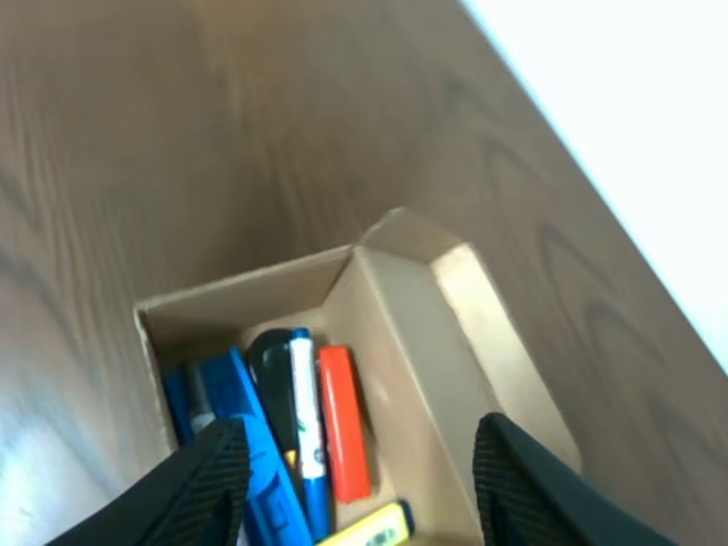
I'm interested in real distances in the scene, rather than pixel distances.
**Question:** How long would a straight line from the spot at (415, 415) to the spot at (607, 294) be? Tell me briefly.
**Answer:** Best guess: 29.6 cm.

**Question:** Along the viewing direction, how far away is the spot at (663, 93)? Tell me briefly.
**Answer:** Roughly 46.5 cm from the viewpoint.

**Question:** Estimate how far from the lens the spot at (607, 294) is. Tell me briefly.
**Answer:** The camera is 49.7 cm from the spot at (607, 294).

